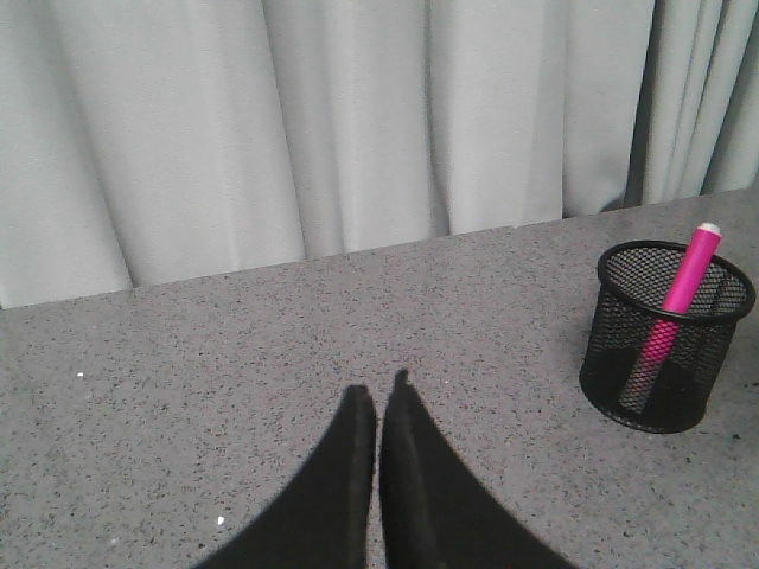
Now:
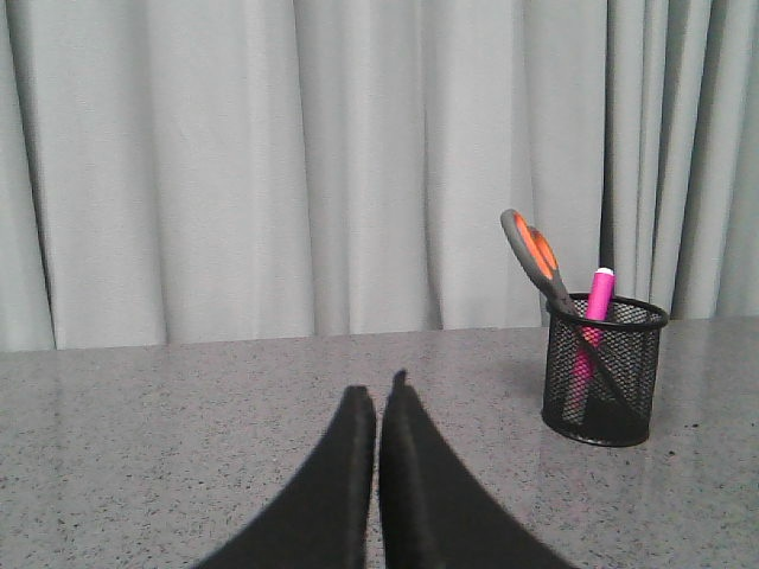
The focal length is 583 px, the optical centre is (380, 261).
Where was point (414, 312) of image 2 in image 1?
[417, 217]
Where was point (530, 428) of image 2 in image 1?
[562, 398]
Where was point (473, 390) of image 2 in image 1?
[494, 339]
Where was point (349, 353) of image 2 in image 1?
[347, 286]
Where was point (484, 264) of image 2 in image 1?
[499, 158]
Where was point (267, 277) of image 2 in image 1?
[240, 202]
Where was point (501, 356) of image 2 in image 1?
[520, 275]
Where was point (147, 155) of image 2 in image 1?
[55, 59]
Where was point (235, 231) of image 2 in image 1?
[191, 147]
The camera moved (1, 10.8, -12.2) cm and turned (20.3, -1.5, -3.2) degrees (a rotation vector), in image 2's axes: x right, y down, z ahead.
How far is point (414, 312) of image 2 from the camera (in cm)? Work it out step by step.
Same point in image 1: (417, 217)
Lens distortion: small
Corrected for the turn = (417, 217) rotated by (-20.3, 1.5, 3.2) degrees = (431, 431)
Disparity in y = 431 - 312 = 119 px
Pixels from centre = 431 - 261 = 170 px
Depth = (focal length * move down - pixels from centre * move ahead) / disparity = (583 * 10.8 - 170 * (-12.2)) / 119 = (6296.4 - (-2074)) / 119 = 8370.4 / 119 = 70.3 cm
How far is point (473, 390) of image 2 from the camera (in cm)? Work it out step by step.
Same point in image 1: (494, 339)
Lens distortion: small
Corrected for the turn = (494, 339) rotated by (-20.3, 1.5, 3.2) degrees = (514, 579)
Disparity in y = 579 - 390 = 189 px
Pixels from centre = 579 - 261 = 318 px
Depth = (focal length * move down - pixels from centre * move ahead) / disparity = (583 * 10.8 - 318 * (-12.2)) / 189 = (6296.4 - (-3879.6)) / 189 = 10176 / 189 = 53.8 cm
